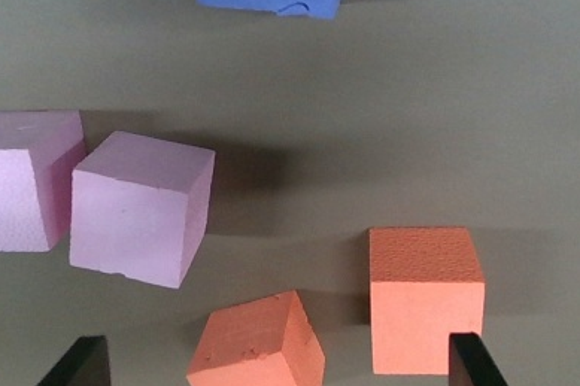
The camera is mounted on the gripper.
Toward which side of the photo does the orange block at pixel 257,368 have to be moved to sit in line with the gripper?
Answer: right
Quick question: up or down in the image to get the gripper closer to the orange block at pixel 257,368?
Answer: down
